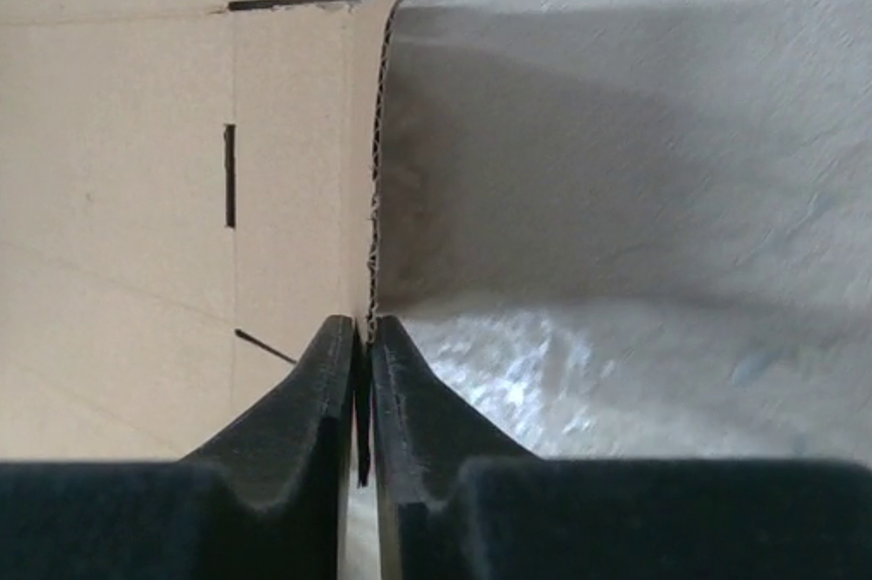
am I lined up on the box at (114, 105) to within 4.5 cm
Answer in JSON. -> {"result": false}
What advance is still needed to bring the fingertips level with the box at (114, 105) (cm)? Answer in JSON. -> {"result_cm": 10.9}
